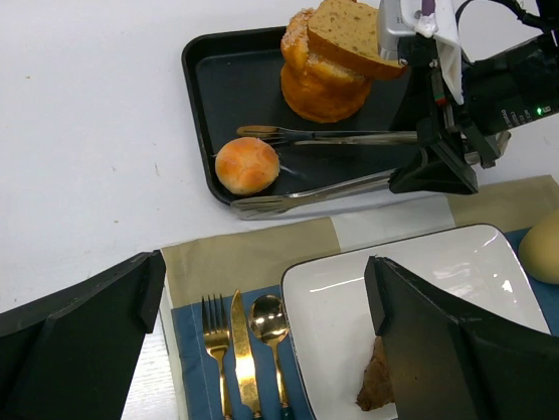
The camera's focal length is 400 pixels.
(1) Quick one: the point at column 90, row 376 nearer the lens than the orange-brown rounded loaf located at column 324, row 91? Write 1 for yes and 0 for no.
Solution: 1
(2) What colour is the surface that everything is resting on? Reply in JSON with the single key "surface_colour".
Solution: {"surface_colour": "white"}
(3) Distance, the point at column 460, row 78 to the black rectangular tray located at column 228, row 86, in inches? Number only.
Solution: 12
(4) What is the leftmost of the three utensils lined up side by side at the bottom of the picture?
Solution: A gold fork
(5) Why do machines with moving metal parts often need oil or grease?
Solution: Lubrication reduces friction between the parts, which cuts down on wear and heat.
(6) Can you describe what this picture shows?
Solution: A robot gripper is at a black tray holding bread and metal utensils, with a white plate and gold cutlery set on a cloth mat nearby on a white table.
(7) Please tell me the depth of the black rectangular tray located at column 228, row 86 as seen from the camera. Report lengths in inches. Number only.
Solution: 19
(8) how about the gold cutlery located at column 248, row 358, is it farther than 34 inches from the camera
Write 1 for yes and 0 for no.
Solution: 0
